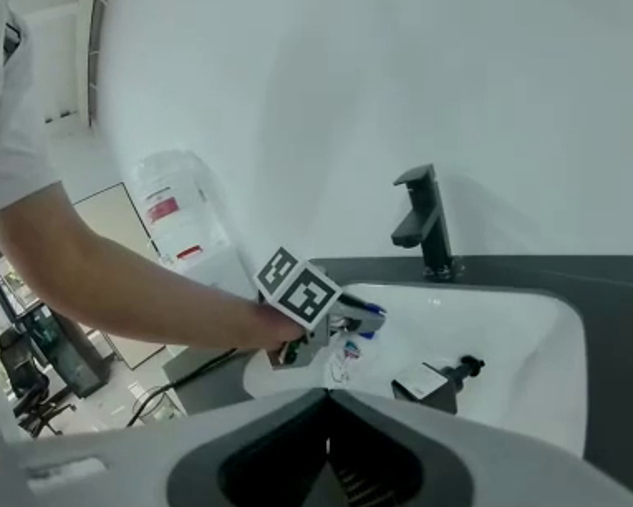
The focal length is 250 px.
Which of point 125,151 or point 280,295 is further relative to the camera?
point 125,151

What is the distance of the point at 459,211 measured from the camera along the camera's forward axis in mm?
383

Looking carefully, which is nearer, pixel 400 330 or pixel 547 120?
pixel 547 120

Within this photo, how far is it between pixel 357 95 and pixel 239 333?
0.43 metres

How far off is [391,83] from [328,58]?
0.14m

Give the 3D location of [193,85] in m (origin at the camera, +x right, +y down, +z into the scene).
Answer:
(-0.415, -0.560, 0.707)

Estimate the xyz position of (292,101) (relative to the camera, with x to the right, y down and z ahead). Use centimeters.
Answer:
(-5.5, -33.1, 50.2)

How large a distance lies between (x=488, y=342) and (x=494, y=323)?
0.104 ft

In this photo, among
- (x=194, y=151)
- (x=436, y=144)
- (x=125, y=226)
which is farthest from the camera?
(x=125, y=226)

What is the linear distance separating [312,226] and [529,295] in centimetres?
49.7

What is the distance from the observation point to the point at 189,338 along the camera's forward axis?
0.26m

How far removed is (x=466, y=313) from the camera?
0.34m

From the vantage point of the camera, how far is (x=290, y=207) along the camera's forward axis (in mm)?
670

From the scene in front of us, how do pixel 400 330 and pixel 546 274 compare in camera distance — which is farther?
pixel 400 330

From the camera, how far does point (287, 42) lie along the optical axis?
0.43 m

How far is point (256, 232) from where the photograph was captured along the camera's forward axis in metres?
0.85

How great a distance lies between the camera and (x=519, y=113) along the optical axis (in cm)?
25.9

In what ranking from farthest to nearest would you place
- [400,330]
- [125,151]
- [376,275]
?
1. [125,151]
2. [376,275]
3. [400,330]

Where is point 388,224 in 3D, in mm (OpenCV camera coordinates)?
(146, -60, 493)

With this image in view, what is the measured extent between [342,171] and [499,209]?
0.31 meters

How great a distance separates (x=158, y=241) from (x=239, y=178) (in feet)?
1.53

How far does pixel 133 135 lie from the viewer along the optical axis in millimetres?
1364

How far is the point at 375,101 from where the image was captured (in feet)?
1.30
